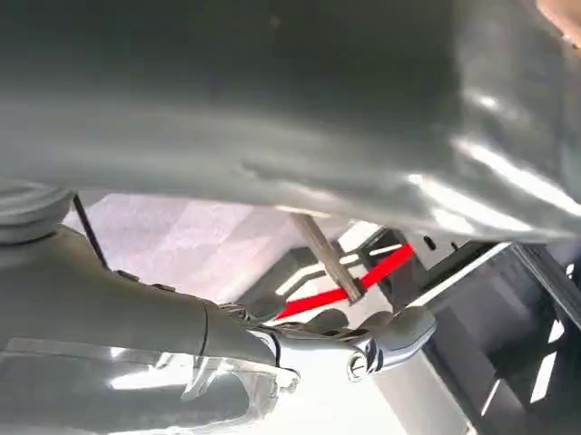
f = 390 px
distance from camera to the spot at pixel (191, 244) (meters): 2.44
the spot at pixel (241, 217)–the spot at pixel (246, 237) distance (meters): 0.33
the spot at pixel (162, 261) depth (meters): 2.43
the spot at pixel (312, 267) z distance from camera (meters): 3.44
